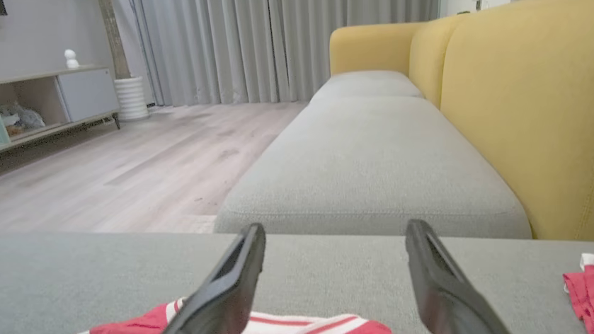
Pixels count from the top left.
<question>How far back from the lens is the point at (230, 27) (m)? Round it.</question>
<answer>3.72 m</answer>
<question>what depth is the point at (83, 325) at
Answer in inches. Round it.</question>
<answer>12 in</answer>
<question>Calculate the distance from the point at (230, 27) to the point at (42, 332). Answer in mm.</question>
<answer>3758 mm</answer>
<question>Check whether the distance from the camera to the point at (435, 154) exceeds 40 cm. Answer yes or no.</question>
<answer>Yes</answer>
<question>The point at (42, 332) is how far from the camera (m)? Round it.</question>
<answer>0.30 m</answer>
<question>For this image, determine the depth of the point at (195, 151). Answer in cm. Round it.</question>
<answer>225 cm</answer>
